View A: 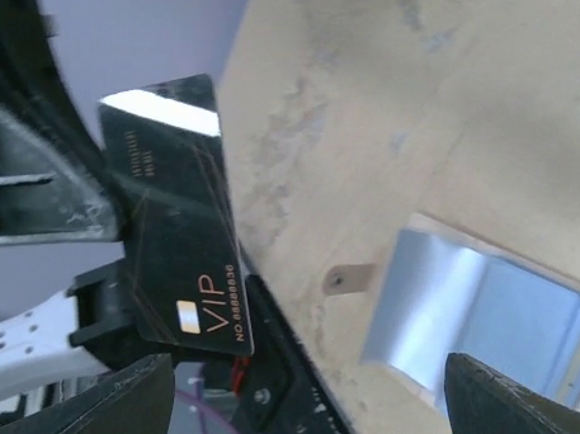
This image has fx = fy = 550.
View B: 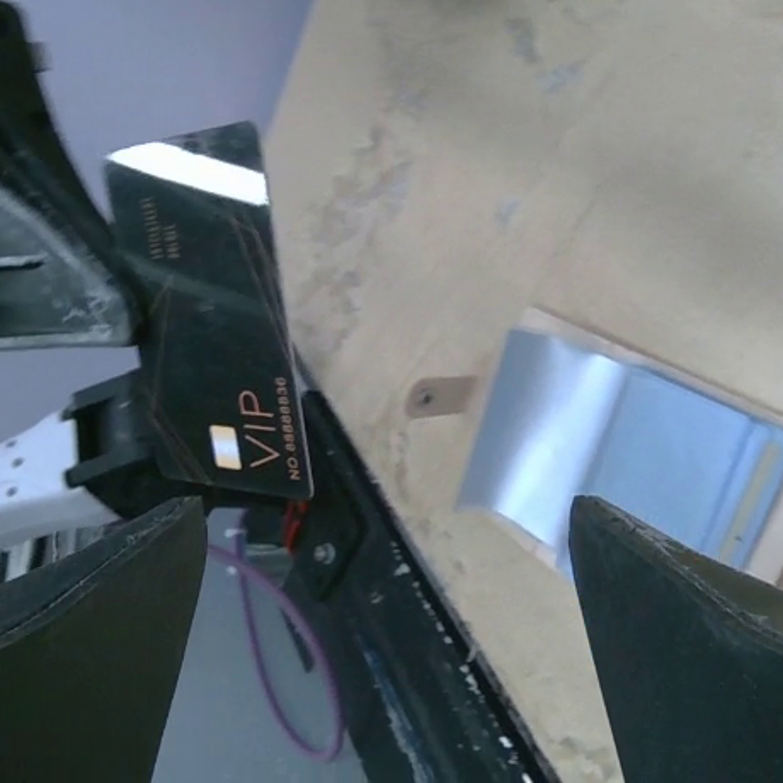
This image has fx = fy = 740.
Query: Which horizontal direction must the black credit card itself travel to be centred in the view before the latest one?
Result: right
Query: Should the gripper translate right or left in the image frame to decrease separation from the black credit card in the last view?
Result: left
